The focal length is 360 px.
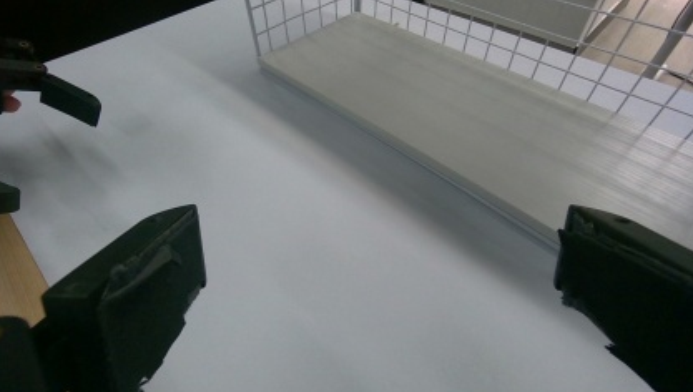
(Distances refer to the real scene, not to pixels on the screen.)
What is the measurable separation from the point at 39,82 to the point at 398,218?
0.892 feet

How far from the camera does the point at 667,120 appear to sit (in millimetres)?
314

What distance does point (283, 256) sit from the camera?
0.243m

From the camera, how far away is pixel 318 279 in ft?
0.761

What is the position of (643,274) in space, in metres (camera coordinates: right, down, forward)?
(0.055, 0.014, 0.066)

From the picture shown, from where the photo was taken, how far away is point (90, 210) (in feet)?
0.898

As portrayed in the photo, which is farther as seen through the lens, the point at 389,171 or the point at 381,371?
the point at 389,171

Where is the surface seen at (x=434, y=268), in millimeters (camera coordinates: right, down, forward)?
(57, 47, 234)

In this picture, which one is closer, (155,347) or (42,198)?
(155,347)

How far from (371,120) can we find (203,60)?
0.745 feet

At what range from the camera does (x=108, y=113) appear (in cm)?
34.8

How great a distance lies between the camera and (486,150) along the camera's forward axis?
0.916 feet

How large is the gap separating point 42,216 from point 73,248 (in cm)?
4.7

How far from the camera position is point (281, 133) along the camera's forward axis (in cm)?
32.2

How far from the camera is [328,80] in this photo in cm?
34.7

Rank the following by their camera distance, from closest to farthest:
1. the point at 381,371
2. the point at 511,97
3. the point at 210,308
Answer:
the point at 381,371, the point at 210,308, the point at 511,97

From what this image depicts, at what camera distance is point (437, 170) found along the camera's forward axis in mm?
275

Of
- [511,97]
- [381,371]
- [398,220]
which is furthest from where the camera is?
[511,97]

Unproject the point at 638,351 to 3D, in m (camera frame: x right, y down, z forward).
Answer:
(0.056, 0.030, 0.069)

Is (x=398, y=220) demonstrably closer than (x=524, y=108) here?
Yes

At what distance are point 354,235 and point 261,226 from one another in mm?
67

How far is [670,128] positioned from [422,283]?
0.880 feet

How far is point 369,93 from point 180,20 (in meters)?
0.313
